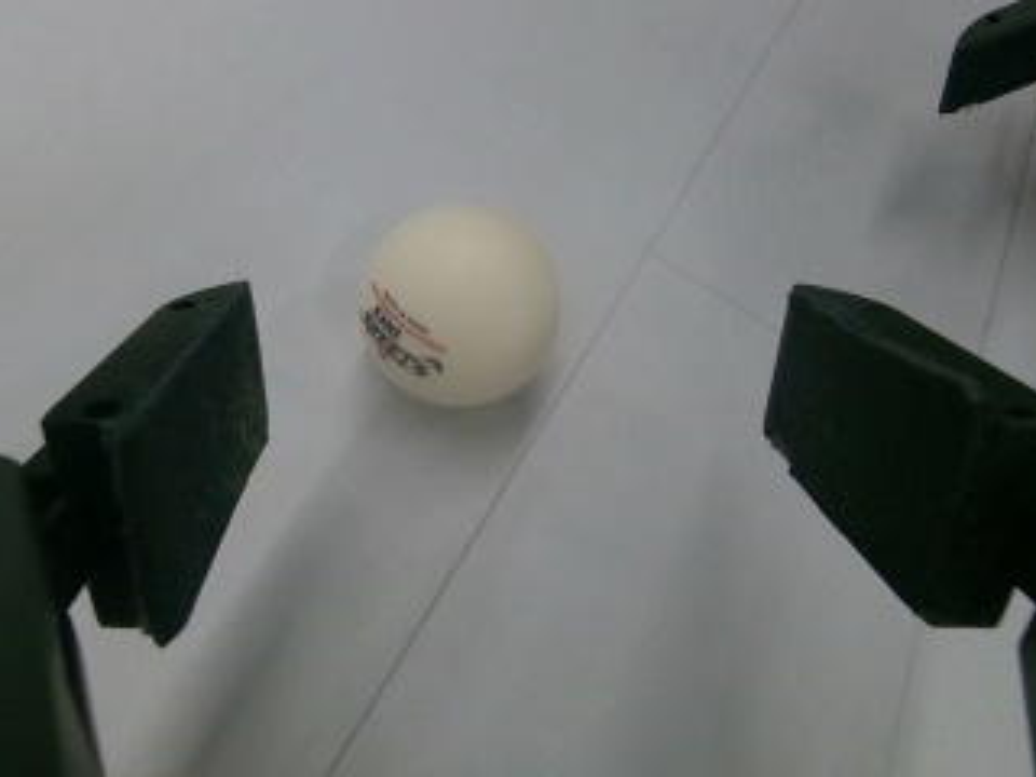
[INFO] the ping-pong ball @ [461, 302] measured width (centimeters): 4
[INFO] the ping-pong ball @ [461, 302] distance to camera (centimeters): 12
